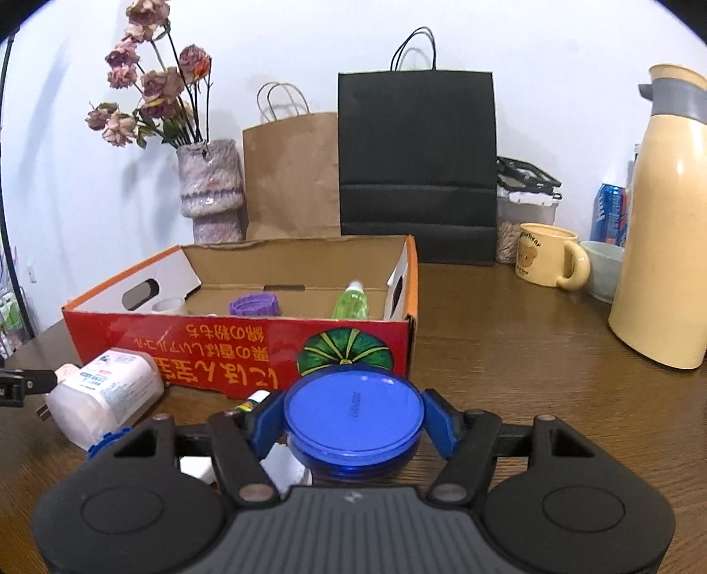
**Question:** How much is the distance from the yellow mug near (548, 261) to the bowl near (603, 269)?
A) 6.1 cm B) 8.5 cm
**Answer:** B

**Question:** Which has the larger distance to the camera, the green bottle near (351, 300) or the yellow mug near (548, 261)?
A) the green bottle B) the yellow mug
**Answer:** B

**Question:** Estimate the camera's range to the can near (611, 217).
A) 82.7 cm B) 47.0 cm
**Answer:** B

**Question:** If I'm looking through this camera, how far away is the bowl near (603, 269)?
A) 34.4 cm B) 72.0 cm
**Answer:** A

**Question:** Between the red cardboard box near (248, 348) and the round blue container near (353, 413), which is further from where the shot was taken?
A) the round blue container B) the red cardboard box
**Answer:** B

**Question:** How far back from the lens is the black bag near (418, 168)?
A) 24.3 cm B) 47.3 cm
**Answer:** B

